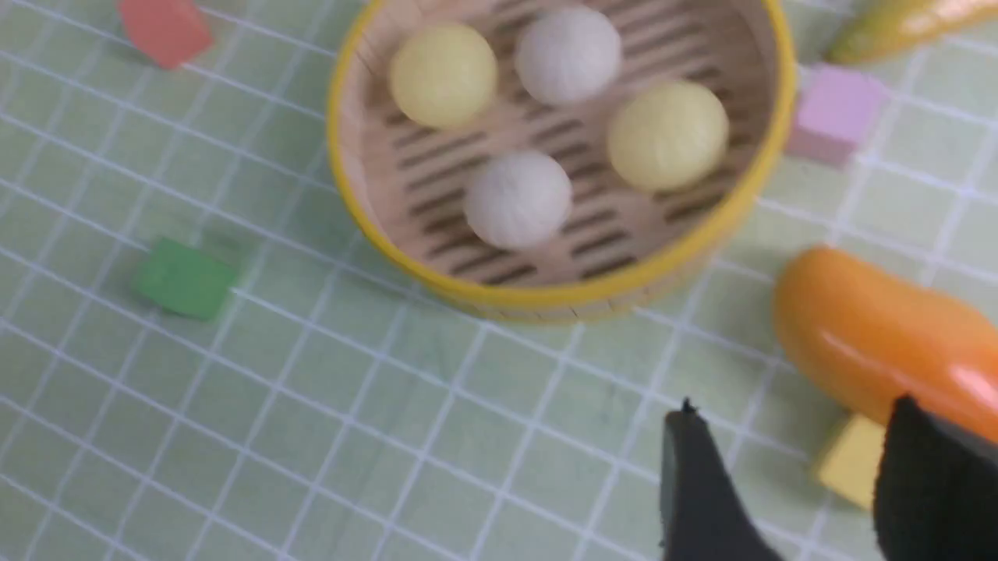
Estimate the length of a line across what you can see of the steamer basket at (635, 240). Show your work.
Actual size ~ 21.2 cm
Edges: (331, 160), (775, 160)
Size in pixels = 775 - 331 = 444 px
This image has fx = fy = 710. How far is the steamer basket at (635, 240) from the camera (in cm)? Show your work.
Depth = focal length * actual size / size in pixels = 710 * 21.2 / 444 = 33.9 cm
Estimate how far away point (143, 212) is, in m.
0.457
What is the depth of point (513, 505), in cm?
36.7
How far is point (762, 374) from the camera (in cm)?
35.2
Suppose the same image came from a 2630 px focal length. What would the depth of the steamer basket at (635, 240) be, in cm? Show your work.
Depth = focal length * actual size / size in pixels = 2630 * 21.2 / 444 = 125.6 cm
